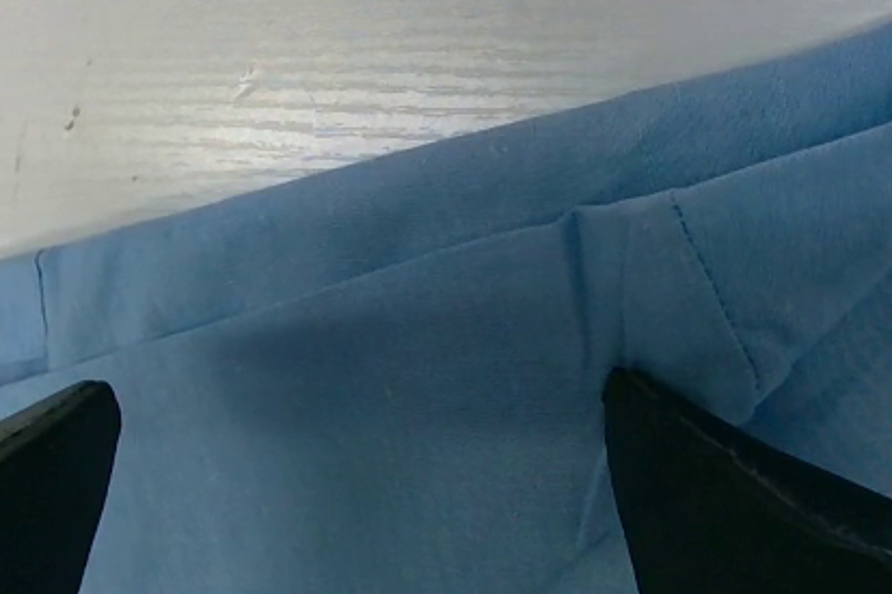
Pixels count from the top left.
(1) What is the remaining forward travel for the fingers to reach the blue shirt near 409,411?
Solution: 0.8 cm or so.
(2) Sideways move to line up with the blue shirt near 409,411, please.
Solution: Around 0.9 cm to the right.
